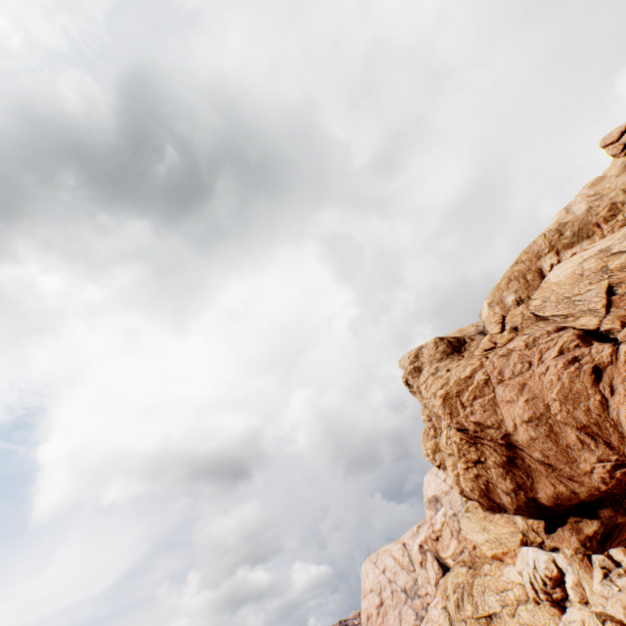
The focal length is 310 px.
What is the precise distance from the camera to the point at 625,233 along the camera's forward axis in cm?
2681

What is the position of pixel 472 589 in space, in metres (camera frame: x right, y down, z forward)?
(34.65, 59.87, 67.81)

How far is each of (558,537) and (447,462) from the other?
923cm

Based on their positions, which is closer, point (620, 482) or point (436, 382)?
point (620, 482)

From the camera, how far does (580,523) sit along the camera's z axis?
75.9ft

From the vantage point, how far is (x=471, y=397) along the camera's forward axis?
27.3 m

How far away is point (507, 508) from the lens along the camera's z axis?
26.0 m

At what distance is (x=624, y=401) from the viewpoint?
19234 mm

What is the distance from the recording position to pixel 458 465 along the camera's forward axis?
93.7ft

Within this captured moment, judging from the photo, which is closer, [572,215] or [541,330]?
[541,330]

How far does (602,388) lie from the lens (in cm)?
2017

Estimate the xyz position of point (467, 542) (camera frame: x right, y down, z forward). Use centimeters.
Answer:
(3888, 5789, 7900)

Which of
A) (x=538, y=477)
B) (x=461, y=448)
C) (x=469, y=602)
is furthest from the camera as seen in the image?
(x=469, y=602)

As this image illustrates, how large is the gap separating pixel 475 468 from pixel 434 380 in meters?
10.1

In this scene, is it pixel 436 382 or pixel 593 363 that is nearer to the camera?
pixel 593 363

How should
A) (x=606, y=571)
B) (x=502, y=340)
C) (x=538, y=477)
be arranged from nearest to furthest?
(x=538, y=477) → (x=502, y=340) → (x=606, y=571)

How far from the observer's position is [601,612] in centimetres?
4009

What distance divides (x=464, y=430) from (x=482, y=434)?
1.64 metres

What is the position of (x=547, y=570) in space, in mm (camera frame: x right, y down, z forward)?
(40252, 44285, 53781)

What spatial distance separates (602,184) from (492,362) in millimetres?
24636

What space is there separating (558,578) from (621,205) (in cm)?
6140

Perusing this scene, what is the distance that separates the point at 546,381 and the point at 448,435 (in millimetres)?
11326

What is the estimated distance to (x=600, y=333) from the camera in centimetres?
2277
